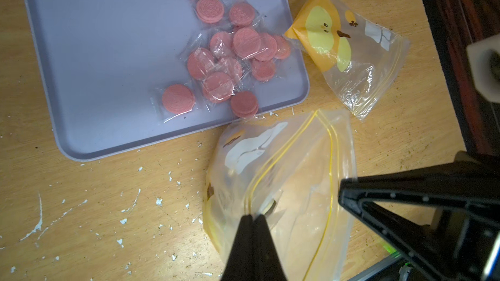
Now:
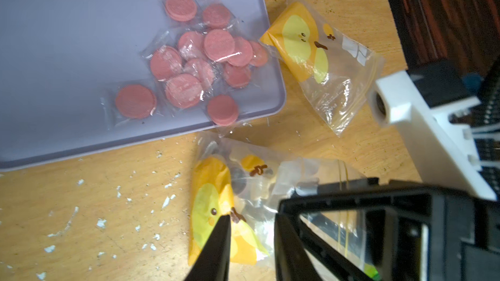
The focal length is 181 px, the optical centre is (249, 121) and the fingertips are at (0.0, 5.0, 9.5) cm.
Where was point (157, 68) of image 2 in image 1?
[194, 69]
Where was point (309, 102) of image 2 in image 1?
[332, 90]
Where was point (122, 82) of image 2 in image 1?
[165, 82]
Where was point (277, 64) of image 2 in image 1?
[300, 55]
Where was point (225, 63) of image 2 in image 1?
[252, 59]
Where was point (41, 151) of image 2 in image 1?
[110, 144]
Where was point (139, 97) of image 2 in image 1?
[180, 95]
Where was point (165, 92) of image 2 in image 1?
[202, 89]
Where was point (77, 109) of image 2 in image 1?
[133, 108]
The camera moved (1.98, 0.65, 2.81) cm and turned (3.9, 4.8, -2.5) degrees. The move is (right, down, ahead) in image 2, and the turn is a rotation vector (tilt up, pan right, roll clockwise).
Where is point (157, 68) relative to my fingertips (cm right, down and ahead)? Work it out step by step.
Same point in image 1: (194, 69)
Lens distortion: small
With the camera's turn undone = (194, 69) rotated by (-3.9, -4.8, 2.5) degrees = (180, 78)
Shift in x = 180 - 157 = 23 px
Pixels from centre = 180 - 249 = -69 px
Depth = (focal length * move right - pixels from centre * move ahead) / shift = (181 * 1.98 - (-69) * 2.81) / 23 = (358.38 - (-193.89)) / 23 = 552.27 / 23 = 24.0 cm
Right of the camera: about -12.1 cm
Down from the camera: about -6.6 cm
From the fingertips = (right, down, depth) - fingertips = (-12.1, -6.6, 24.0) - (0.0, 5.0, 9.5) = (-12.1, -11.6, 14.5) cm
If I closed now, would that point be between the fingertips? no
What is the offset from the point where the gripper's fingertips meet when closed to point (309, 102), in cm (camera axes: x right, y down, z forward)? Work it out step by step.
Same point in image 1: (332, 90)
Lens distortion: small
With the camera's turn undone = (332, 90) rotated by (-3.9, -4.8, 2.5) degrees = (315, 107)
Shift in x = 315 - 309 = 6 px, too small to triangulate
Depth: about 30.5 cm
Right of the camera = (x - centre x) * depth / focal length = (309 - 249) * 30.5 / 181 = 10.1 cm
Down from the camera = (y - centre y) * depth / focal length = (102 - 121) * 30.5 / 181 = -3.2 cm
From the fingertips = (right, down, depth) - fingertips = (10.1, -3.2, 30.5) - (0.0, 5.0, 9.5) = (10.1, -8.2, 21.0) cm
If I closed now, would that point be between the fingertips? no
